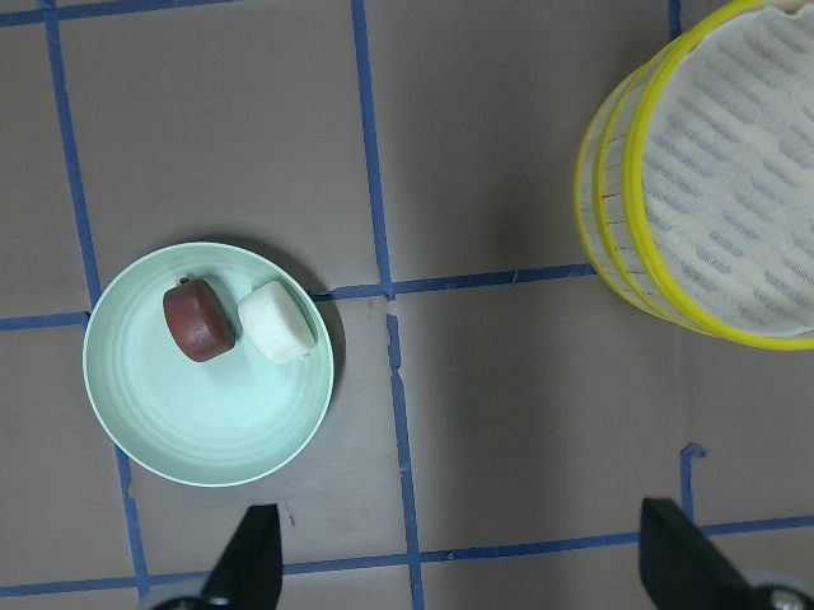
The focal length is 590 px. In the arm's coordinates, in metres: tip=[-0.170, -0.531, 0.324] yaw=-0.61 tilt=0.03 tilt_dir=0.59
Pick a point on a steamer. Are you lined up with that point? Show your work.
Steamer: pixel (609, 229)
Where the gripper would land: (424, 341)
Offset right in the image ≈ 0.125 m
Offset up in the image ≈ 0.087 m
Image right, in the arm's axes = (cos(yaw), sin(yaw)) = (cos(-0.61), sin(-0.61)) = (0.820, -0.573)
Image up, in the arm's axes = (-sin(yaw), cos(yaw)) = (0.573, 0.820)
Move = offset right * image right + offset up * image up = 0.125 * (0.820, -0.573) + 0.087 * (0.573, 0.820) = (0.152, 0.000) m
Goal = tip + move = (-0.170, -0.531) + (0.152, 0.000) = (-0.018, -0.531) m
Distance to move = sqrt(0.152^2 + 0.000^2) = 0.152 m
Lined up (within 0.02 m)? 0.152 >= 0.02, so no
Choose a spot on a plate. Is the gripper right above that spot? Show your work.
Plate: pixel (216, 431)
Where the gripper would land: (424, 341)
Offset right in the image ≈ -0.176 m
Offset up in the image ≈ -0.071 m
Image right, in the arm's axes = (cos(yaw), sin(yaw)) = (cos(-0.61), sin(-0.61)) = (0.820, -0.573)
Image up, in the arm's axes = (-sin(yaw), cos(yaw)) = (0.573, 0.820)
Move = offset right * image right + offset up * image up = -0.176 * (0.820, -0.573) + (-0.071) * (0.573, 0.820) = (-0.185, 0.043) m
Goal = tip + move = (-0.170, -0.531) + (-0.185, 0.043) = (-0.355, -0.488) m
Distance to move = sqrt((-0.185)^2 + 0.043^2) = 0.190 m
Lined up (within 0.02 m)? 0.190 >= 0.02, so no
